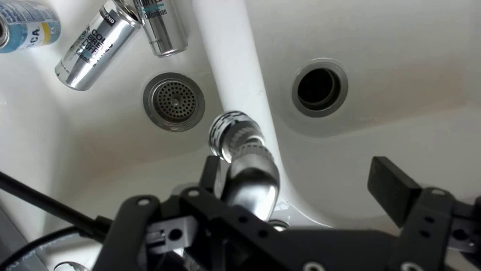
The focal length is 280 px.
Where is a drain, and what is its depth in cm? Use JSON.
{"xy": [174, 104], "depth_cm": 52.5}
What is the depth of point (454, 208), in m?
0.109
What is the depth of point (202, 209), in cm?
10.3
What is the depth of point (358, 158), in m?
0.539
